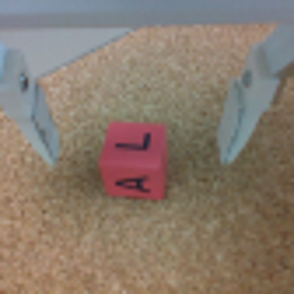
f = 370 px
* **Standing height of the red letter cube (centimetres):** 3.5
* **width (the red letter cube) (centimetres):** 3.8
